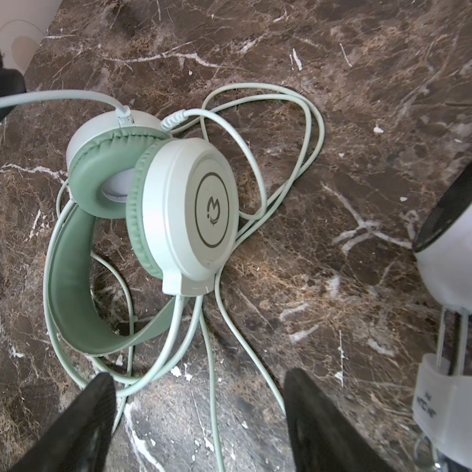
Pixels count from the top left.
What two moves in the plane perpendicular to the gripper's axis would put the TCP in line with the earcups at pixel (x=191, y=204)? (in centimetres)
0.3 centimetres left / 3.0 centimetres up.
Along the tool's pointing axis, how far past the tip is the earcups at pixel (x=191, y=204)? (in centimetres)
8.7 centimetres forward.
